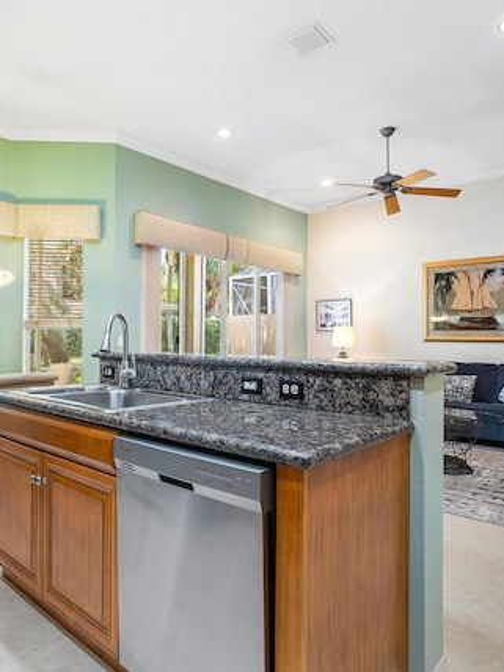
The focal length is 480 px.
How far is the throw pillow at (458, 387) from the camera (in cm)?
509.0
